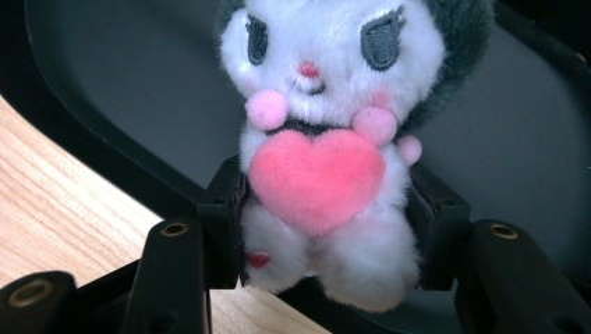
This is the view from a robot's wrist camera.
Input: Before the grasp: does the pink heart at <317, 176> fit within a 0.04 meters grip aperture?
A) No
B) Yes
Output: B
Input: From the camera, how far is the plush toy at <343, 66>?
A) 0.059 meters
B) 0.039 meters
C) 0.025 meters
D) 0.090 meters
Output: A
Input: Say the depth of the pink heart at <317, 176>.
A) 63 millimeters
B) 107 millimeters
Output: A
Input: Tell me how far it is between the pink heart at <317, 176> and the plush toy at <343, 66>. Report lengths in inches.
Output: 0.9 inches
